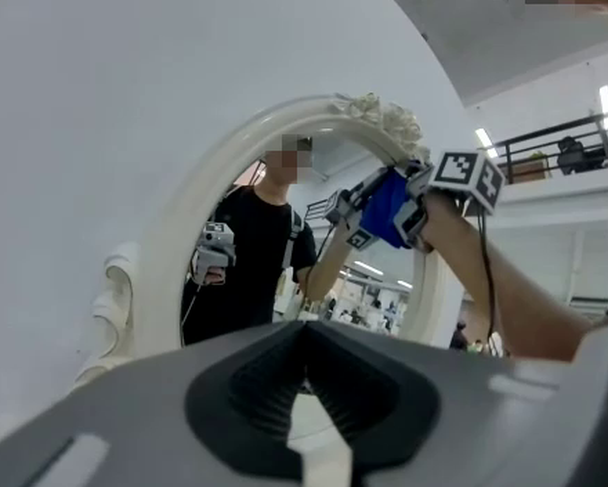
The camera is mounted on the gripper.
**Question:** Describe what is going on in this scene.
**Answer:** A person in a dark shirt is holding a blue cloth up to a round mirror with a decorative pale frame, using a hand-held gripper. Their reflection shows in the mirror, with another device in their other hand. A bright indoor space with a railed upper level is visible on the right.

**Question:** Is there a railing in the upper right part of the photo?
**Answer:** Yes, there is a dark railing there.

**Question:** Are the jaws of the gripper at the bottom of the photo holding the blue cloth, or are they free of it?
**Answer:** They are free of it.

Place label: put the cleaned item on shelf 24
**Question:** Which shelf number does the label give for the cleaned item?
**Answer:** The label says shelf 24.

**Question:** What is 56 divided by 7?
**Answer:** It is 8.

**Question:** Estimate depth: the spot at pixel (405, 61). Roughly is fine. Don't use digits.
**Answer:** four hundred thirty-seven millimetres

